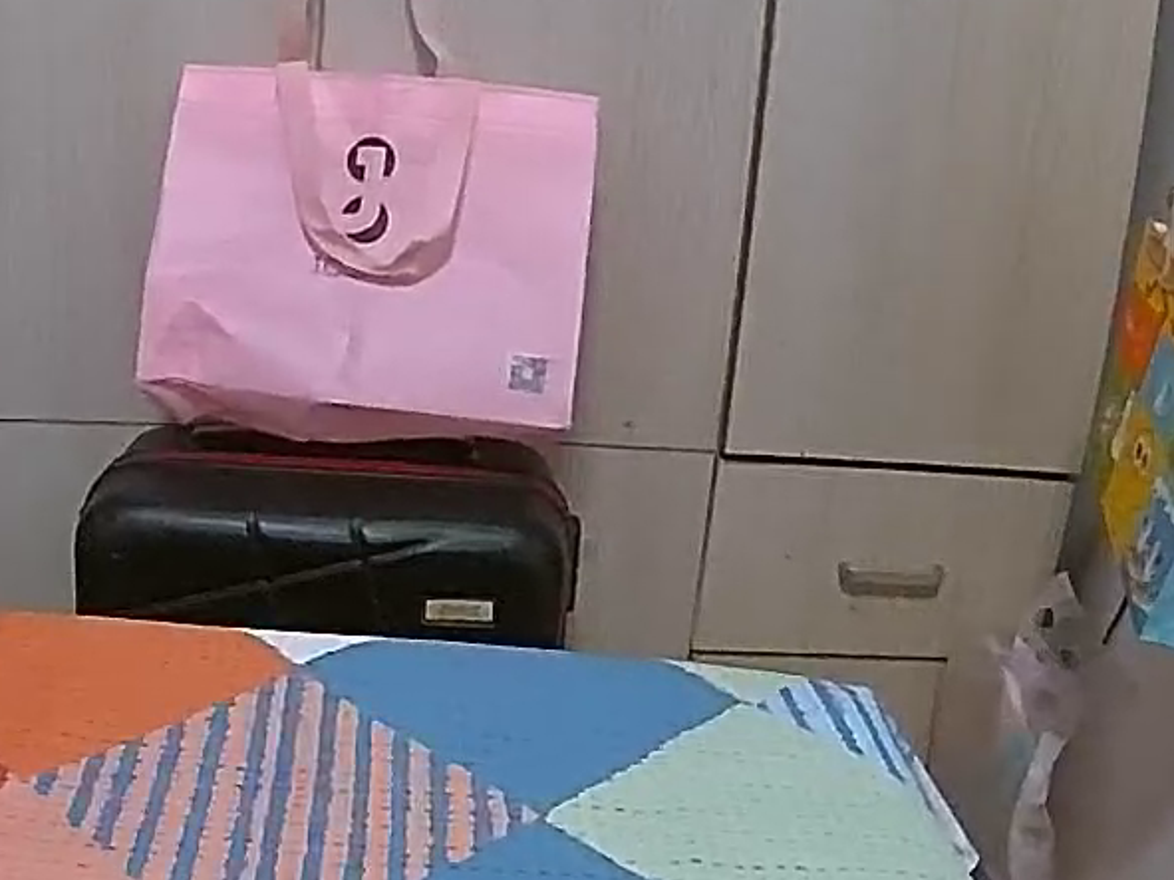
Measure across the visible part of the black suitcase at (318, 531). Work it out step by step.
Real size: about 35.4 cm
Opposite edges: (81, 518), (576, 547)
Size in pixels = sqrt((576 - 81)^2 + (547 - 518)^2) = 496 px
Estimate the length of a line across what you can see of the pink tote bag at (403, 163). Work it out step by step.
Real size: about 31.2 cm
Opposite edges: (172, 138), (592, 184)
Size in pixels = sqrt((592 - 172)^2 + (184 - 138)^2) = 423 px
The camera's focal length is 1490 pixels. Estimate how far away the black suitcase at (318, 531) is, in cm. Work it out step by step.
Distance from the camera = focal length * real size / size in pixels = 1490 * 35.4 / 496 = 106.3 cm
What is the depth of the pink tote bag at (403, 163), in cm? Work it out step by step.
Distance from the camera = focal length * real size / size in pixels = 1490 * 31.2 / 423 = 109.9 cm
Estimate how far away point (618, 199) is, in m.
1.156
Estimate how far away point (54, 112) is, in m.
1.097
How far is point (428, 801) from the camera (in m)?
0.464
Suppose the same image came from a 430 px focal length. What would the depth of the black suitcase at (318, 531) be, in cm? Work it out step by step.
Distance from the camera = focal length * real size / size in pixels = 430 * 35.4 / 496 = 30.7 cm
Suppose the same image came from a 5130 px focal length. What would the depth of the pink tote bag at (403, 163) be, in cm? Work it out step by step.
Distance from the camera = focal length * real size / size in pixels = 5130 * 31.2 / 423 = 378.4 cm
